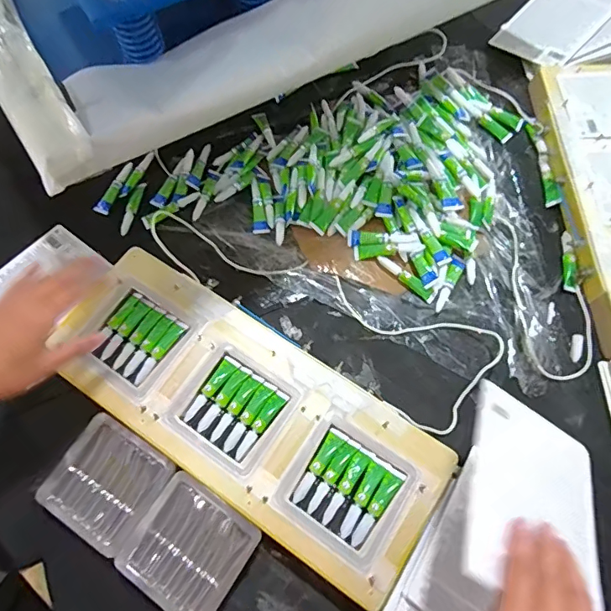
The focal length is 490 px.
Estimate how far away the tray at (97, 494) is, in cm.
49.1
